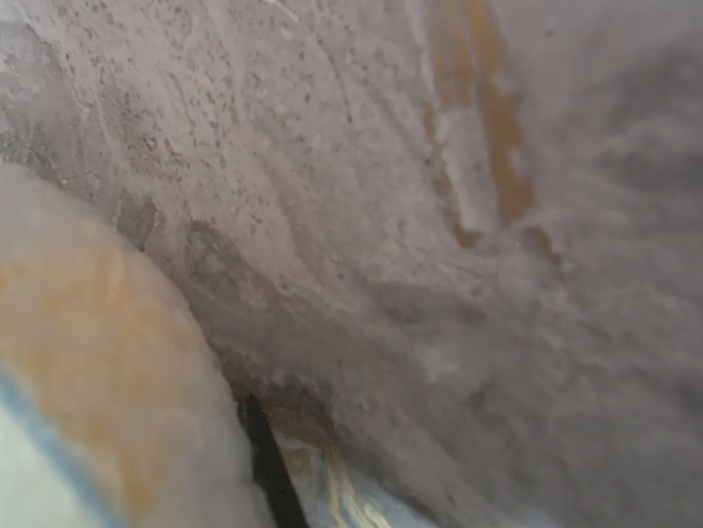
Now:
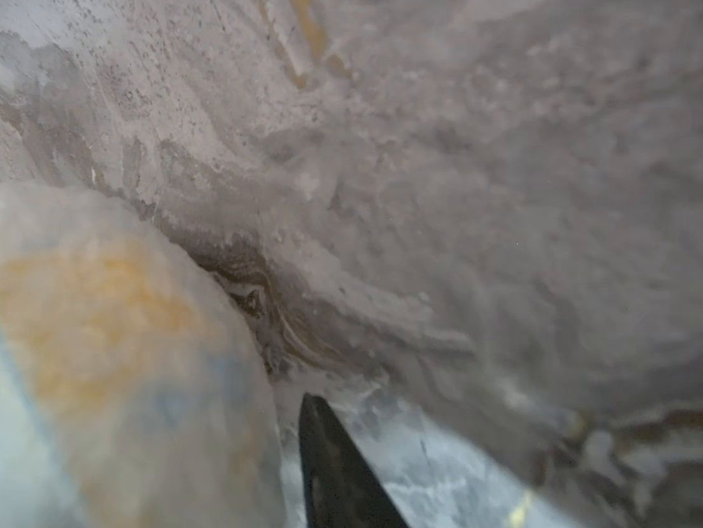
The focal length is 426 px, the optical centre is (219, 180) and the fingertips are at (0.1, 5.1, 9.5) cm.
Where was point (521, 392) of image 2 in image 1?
out of view
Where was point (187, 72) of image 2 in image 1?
[265, 152]
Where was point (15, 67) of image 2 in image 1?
out of view
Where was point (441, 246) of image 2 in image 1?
[634, 511]
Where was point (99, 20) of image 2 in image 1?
[119, 24]
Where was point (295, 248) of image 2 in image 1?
[389, 427]
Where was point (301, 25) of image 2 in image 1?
[493, 168]
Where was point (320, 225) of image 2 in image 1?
[440, 417]
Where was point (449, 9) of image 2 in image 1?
out of view
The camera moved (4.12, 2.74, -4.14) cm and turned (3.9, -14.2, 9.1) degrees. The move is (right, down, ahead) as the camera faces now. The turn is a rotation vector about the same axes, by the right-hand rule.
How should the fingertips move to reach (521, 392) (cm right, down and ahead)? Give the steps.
In image 1: out of view, so can't triangulate
Estimated depth ≈ 8.1 cm
Right of the camera ≈ 5.8 cm
Down from the camera ≈ 3.8 cm
From the fingertips = (right, down, depth) − fingertips = (5.8, 3.8, 8.1) − (0.1, 5.1, 9.5) = (5.7, -1.3, -1.4) cm
Between the fingers? no
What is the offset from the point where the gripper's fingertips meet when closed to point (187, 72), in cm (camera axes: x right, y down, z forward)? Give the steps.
In image 1: (265, 152)
Lens distortion: small
Corrected for the turn = (265, 152) rotated by (-3.9, 14.2, -9.1) degrees = (373, 164)
Parallax in x = 373 − 187 = 186 px
Pixels from centre = 373 − 219 = 154 px
Depth = (focal length × move right − pixels from centre × move ahead) / parallax = (426 × 4.12 − 154 × (-4.14)) / 186 = (1755.12 − (-637.56)) / 186 = 2392.68 / 186 = 12.9 cm
Right of the camera ≈ -1.0 cm
Down from the camera ≈ -3.0 cm
From the fingertips = (right, down, depth) − fingertips = (-1.0, -3.0, 12.9) − (0.1, 5.1, 9.5) = (-1.1, -8.1, 3.4) cm
Between the fingers? no
